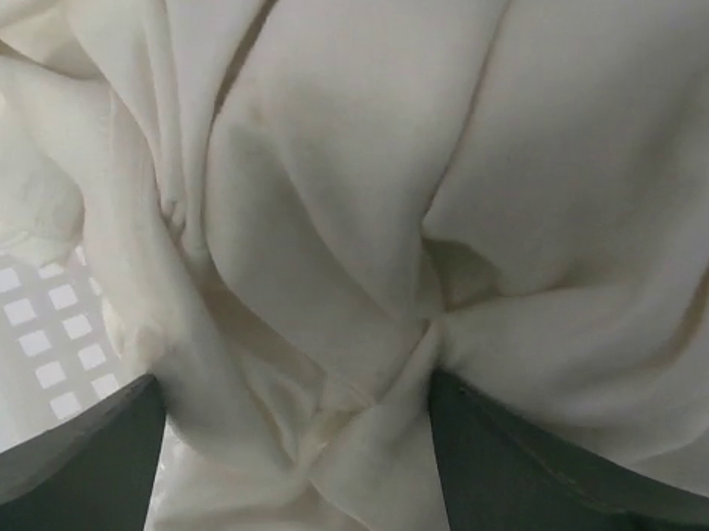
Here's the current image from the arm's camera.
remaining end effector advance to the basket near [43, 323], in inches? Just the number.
1.3

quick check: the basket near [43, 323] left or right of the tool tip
left

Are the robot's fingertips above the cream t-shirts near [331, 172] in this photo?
No

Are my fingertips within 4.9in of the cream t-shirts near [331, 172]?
Yes

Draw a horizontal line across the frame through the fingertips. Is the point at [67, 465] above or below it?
Below

